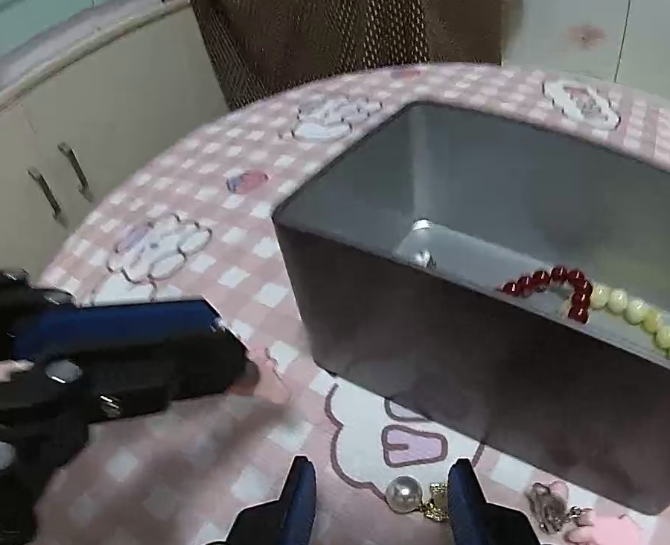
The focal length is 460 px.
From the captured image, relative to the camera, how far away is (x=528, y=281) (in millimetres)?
178

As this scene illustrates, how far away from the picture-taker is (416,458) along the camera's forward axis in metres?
0.140

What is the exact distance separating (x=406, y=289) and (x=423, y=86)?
0.304m

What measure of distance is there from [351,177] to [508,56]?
4.728 feet

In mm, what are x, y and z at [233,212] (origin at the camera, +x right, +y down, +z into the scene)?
(-58, -35, 257)

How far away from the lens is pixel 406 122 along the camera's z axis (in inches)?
6.98

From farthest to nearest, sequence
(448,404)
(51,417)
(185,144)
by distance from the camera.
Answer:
(185,144), (448,404), (51,417)

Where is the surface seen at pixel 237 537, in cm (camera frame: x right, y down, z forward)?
(-2.1, 5.1, 7.9)

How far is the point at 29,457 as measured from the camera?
64 millimetres

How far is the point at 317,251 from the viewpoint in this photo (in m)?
0.124

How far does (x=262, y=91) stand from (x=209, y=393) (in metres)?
0.955

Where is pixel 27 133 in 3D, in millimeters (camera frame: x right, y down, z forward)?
(-495, -248, 598)

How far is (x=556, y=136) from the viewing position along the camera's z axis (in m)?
0.151

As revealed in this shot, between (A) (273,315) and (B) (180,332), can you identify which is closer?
(B) (180,332)

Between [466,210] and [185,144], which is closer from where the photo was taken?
[466,210]

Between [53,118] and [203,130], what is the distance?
481 mm

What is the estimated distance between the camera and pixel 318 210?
14.7 cm

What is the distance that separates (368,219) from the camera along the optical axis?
0.588 ft

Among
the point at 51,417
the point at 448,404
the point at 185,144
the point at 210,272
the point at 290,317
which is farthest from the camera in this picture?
the point at 185,144

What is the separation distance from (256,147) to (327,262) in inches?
8.46

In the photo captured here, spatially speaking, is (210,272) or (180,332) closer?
(180,332)

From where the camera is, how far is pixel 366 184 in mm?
169

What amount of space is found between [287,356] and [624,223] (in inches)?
5.64
